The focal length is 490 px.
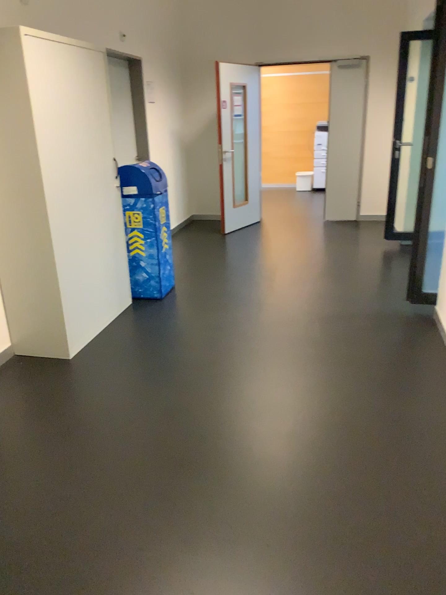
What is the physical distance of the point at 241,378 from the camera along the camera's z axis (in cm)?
282

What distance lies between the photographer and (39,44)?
2615mm

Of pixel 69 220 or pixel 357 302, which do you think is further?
pixel 357 302

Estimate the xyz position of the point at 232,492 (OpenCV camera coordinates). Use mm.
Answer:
(41, 811, 1977)

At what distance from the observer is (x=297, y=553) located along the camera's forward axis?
1693mm

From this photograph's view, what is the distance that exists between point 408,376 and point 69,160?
2.36 metres

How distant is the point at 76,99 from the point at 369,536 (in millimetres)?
2787

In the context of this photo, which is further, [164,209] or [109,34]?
[109,34]

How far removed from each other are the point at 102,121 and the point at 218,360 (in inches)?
69.7

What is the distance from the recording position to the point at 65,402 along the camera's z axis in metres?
2.65

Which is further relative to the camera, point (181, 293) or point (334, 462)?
point (181, 293)

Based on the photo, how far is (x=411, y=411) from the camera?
2.45m

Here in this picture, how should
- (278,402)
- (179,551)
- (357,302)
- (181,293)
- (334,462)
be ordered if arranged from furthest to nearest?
(181,293)
(357,302)
(278,402)
(334,462)
(179,551)

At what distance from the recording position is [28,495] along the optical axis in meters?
1.99

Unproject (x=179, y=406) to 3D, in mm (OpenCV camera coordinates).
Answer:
(-226, 605, 2570)

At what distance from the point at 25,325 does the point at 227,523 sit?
195 cm

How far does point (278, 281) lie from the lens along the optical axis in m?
4.39

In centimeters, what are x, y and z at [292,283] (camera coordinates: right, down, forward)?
(62, -7, 432)

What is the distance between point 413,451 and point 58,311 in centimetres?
212

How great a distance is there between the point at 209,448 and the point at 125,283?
1989mm

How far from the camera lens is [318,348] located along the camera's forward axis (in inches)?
124

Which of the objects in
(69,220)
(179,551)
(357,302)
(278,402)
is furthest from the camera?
(357,302)

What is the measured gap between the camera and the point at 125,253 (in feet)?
13.0
